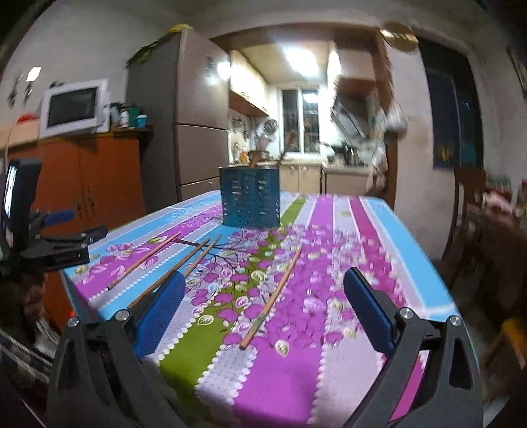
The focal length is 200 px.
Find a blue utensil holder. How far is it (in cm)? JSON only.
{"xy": [249, 191], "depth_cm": 44.4}
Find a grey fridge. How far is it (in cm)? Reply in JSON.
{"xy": [176, 84], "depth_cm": 88.4}
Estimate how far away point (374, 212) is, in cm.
57.1
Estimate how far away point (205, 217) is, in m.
0.564
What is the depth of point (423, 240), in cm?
136.8
